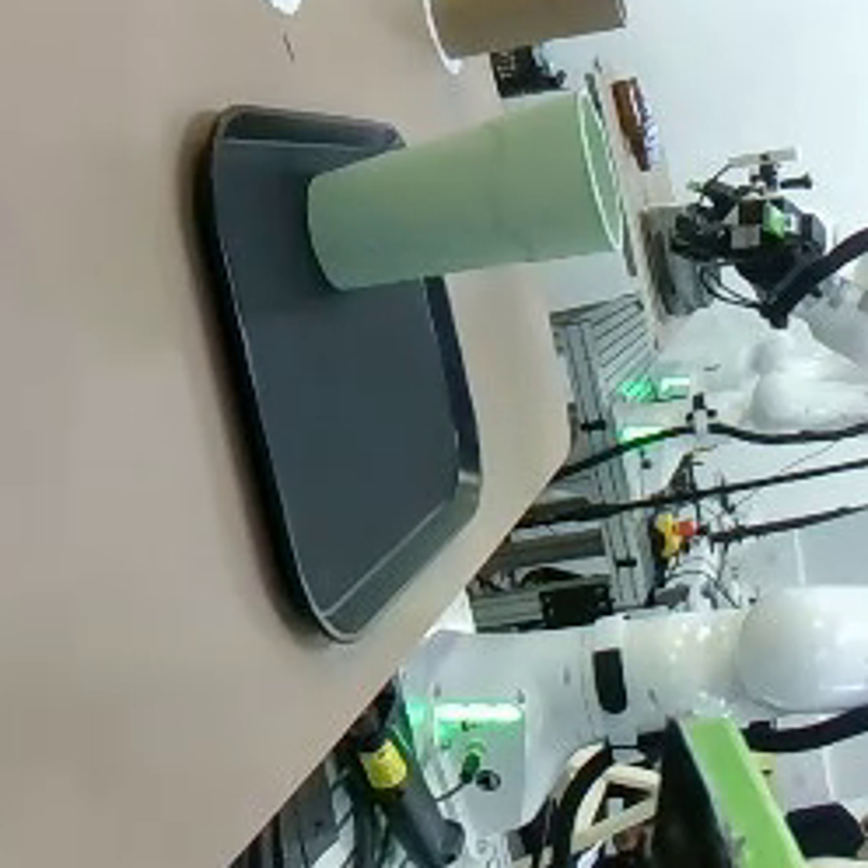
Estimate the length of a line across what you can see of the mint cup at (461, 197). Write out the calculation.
True size ≈ 6.8 cm
Edges: (451, 135), (473, 266)
Size in pixels = sqrt((473 - 451)^2 + (266 - 135)^2) = 133 px
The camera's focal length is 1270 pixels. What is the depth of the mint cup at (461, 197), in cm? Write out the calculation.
Depth = focal length * true size / size in pixels = 1270 * 6.8 / 133 = 64.9 cm
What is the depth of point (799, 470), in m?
2.660
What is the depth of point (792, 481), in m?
2.695
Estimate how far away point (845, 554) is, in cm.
256.7
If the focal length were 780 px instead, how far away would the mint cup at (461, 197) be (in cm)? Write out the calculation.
Depth = focal length * true size / size in pixels = 780 * 6.8 / 133 = 39.9 cm
